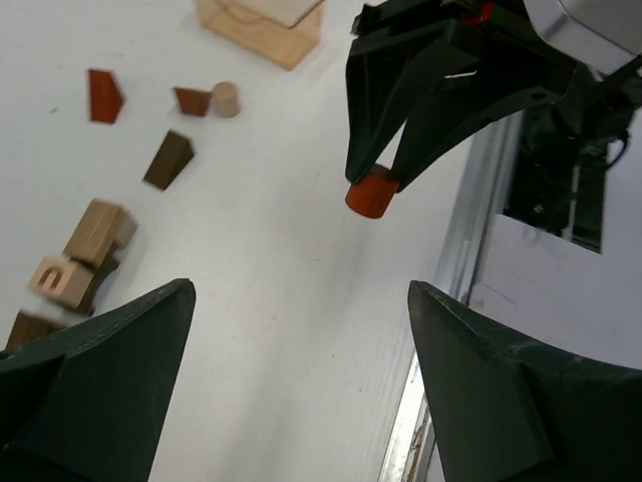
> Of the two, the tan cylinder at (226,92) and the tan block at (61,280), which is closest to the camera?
Of the tan cylinder at (226,92) and the tan block at (61,280), the lower depth value goes to the tan block.
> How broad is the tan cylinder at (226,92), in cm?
The tan cylinder at (226,92) is approximately 2.9 cm in width.
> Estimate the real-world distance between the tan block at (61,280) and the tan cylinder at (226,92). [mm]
The direct distance between the tan block at (61,280) and the tan cylinder at (226,92) works out to 268 mm.
